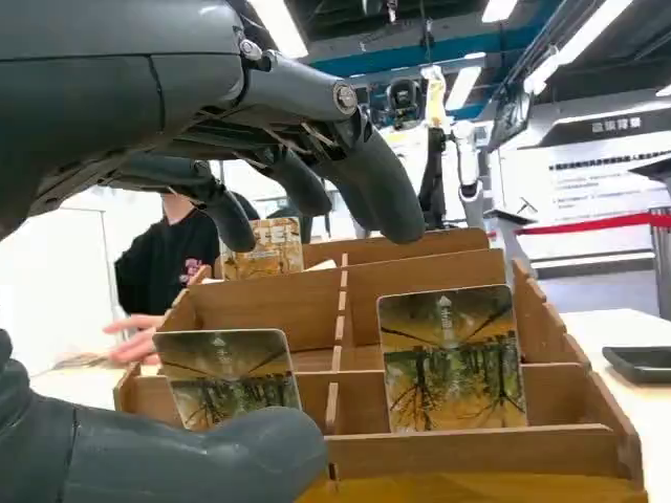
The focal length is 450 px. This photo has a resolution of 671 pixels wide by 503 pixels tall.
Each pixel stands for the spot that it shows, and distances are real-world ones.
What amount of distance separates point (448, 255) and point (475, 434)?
132 mm

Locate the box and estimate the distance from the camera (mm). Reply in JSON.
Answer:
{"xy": [492, 450], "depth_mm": 142}

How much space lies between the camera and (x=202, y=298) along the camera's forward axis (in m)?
0.266

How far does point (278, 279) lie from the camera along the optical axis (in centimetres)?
26.3

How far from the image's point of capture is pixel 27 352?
0.512 meters

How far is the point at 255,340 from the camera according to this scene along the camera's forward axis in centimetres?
15.2

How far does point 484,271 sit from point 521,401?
104 mm

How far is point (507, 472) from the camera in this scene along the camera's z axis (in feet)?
0.467

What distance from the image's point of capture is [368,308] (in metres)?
0.264

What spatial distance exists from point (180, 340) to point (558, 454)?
0.127m

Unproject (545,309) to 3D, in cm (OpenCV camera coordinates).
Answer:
(9.2, 2.6, 20.2)

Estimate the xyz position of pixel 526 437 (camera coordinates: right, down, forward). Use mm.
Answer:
(59, 57, 140)

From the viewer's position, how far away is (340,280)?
0.261m

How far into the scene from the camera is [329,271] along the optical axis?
26.2cm
